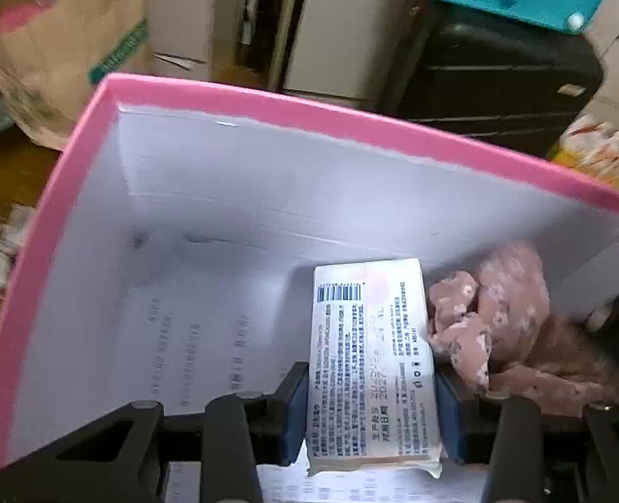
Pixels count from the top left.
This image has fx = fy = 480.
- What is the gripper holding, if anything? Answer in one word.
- Packet
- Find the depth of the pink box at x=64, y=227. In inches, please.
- The camera is 4.5in from the pink box at x=64, y=227.
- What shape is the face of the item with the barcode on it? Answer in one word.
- Rectangular
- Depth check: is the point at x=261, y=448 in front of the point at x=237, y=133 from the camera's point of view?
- Yep.
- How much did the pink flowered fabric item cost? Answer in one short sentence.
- I can't tell its price from the photo.
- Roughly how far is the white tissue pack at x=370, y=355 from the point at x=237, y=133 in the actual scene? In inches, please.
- Close to 3.2in.
